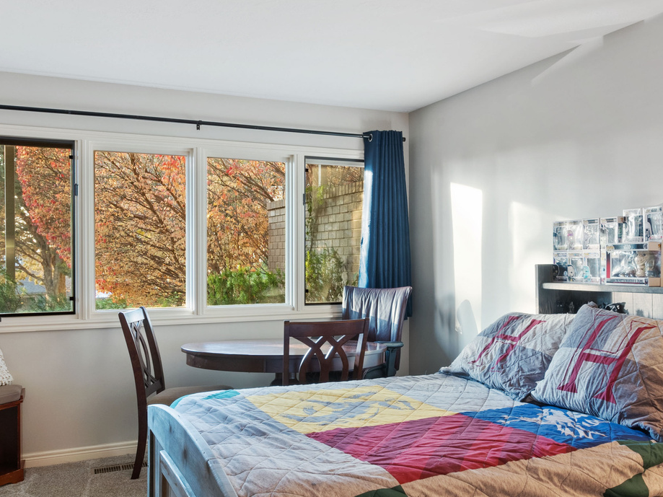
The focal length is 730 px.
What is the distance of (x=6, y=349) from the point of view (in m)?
4.52

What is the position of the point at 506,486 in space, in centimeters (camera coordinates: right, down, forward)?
(47, 64, 191)

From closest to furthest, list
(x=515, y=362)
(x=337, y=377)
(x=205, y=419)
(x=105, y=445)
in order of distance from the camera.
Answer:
(x=205, y=419) → (x=515, y=362) → (x=337, y=377) → (x=105, y=445)

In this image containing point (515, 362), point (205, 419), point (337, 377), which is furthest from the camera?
point (337, 377)

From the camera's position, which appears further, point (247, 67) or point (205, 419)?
point (247, 67)

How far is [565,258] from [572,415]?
1.26 metres

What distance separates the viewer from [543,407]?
8.68ft

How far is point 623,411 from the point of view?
2.33 metres

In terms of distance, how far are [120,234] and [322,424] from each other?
2.81 meters

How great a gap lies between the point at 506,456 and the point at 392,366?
2.41 metres

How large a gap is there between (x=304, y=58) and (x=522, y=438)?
255cm

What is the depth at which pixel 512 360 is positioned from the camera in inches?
120

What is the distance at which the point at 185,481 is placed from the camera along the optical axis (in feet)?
7.23

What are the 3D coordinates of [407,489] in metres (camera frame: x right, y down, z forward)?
(0.19, 0.61, 1.82)

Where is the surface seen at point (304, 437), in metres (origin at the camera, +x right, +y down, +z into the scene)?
(-0.08, 0.59, 2.27)

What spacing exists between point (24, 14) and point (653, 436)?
10.3 feet

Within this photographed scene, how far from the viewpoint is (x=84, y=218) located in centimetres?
472

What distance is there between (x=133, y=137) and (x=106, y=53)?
2.68 feet

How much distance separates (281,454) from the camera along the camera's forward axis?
6.76 ft

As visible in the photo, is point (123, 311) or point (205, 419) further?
point (123, 311)

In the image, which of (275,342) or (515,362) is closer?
(515,362)

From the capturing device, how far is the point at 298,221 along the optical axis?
5.25 metres

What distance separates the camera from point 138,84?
475cm
